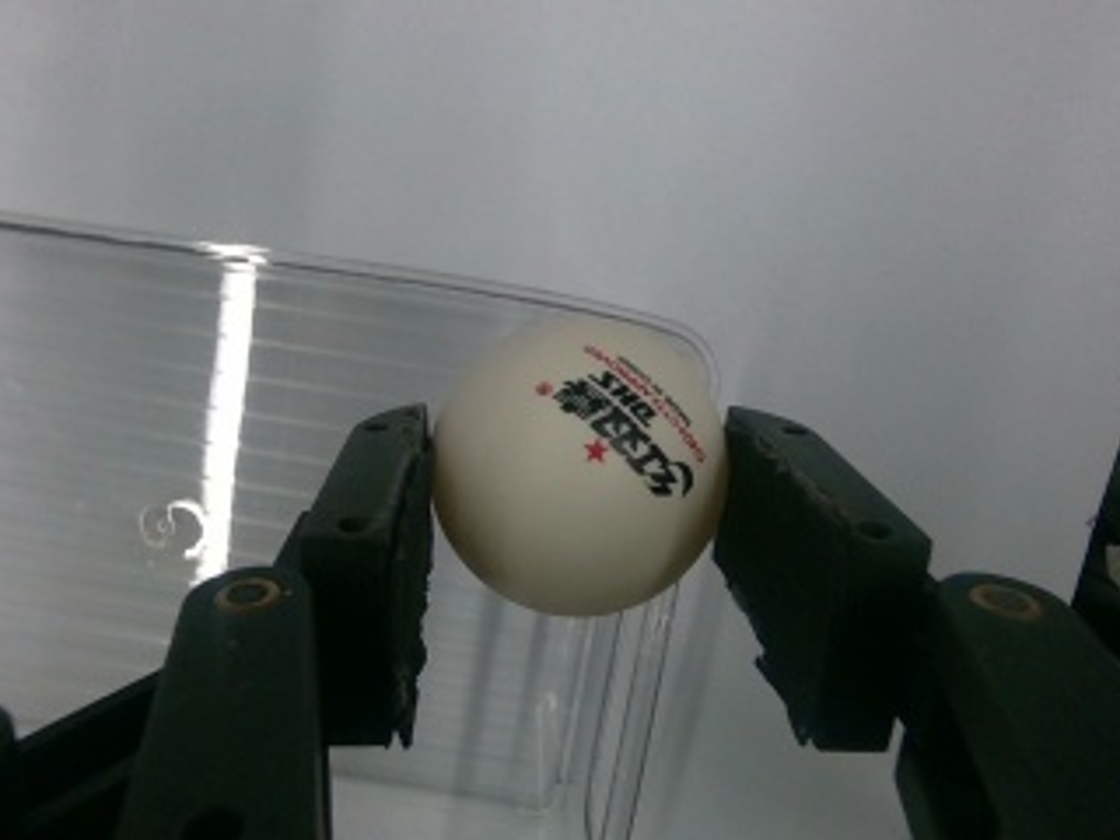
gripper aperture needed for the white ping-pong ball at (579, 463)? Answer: 3.4 centimetres
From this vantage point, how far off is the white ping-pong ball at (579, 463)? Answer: 8.0 centimetres
